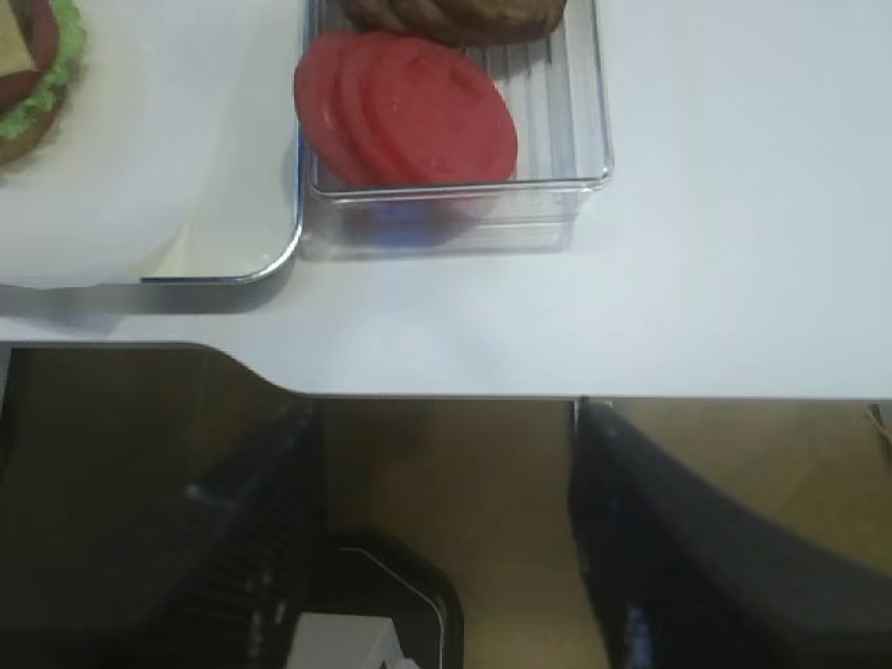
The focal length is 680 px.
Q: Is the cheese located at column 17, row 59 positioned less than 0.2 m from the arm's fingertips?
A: No
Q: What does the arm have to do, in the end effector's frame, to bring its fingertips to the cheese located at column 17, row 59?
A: Left by 0.201 m / up by 0.061 m / forward by 0.239 m
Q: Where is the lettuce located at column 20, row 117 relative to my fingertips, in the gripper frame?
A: Left by 0.206 m / up by 0.034 m / forward by 0.241 m
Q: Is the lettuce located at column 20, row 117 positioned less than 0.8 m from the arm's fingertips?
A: Yes
